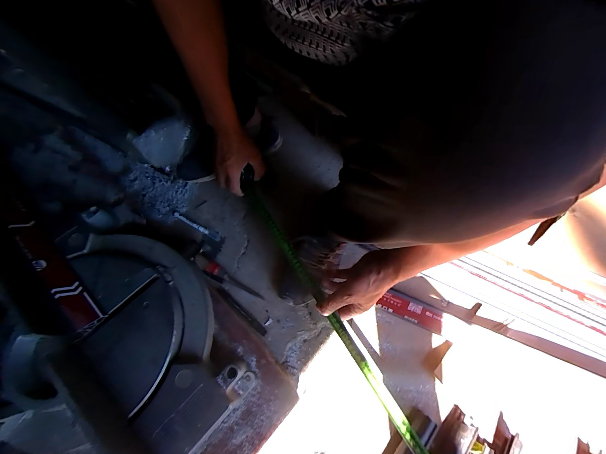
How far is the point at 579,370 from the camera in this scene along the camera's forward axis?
1.604 ft

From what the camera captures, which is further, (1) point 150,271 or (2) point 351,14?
(1) point 150,271

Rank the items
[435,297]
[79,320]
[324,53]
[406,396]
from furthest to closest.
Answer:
[435,297] → [406,396] → [79,320] → [324,53]

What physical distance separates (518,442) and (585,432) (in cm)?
13.7

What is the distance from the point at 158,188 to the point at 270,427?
58.0 centimetres

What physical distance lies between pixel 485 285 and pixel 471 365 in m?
0.16

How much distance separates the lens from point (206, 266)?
0.54 metres

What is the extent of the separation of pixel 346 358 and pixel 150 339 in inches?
13.92

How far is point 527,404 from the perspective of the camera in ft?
1.55

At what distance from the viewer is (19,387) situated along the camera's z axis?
0.36 meters

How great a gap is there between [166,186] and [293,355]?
1.667 feet

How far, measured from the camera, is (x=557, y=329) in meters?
0.52

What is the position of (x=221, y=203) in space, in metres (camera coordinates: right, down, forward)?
(-0.204, -0.059, 0.640)

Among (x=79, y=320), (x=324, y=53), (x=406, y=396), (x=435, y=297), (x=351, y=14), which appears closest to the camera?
(x=351, y=14)

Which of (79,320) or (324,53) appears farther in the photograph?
(79,320)

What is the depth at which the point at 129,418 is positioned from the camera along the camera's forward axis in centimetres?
36.1

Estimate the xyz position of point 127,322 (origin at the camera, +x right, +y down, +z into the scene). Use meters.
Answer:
(-0.287, 0.156, 0.418)

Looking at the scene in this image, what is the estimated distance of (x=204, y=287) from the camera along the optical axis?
1.528ft

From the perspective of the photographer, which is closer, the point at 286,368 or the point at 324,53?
the point at 324,53

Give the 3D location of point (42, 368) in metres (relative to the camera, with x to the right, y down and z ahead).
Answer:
(-0.379, 0.206, 0.373)

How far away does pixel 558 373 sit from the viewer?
48.9 centimetres

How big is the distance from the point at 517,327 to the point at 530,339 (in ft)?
0.10

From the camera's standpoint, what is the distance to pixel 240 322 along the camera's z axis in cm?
49.5
